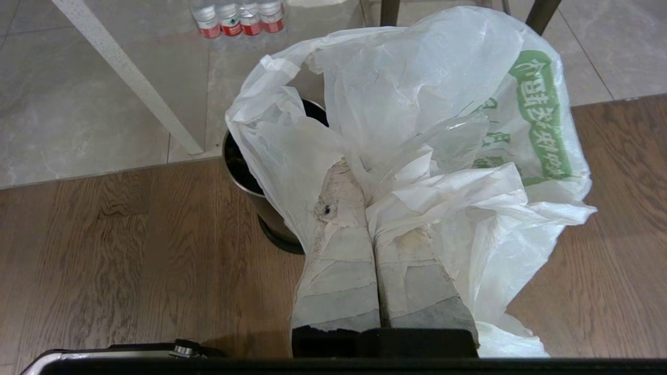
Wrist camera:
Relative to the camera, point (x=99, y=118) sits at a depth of 97.3 cm.
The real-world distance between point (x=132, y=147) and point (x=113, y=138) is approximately 7.0 cm.
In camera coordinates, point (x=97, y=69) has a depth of 105.7 cm.
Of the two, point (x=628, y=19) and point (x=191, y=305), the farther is point (x=628, y=19).
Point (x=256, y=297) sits 74.1 cm from the camera.
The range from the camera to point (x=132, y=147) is 92.5 cm.
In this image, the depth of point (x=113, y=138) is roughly 94.1 cm.
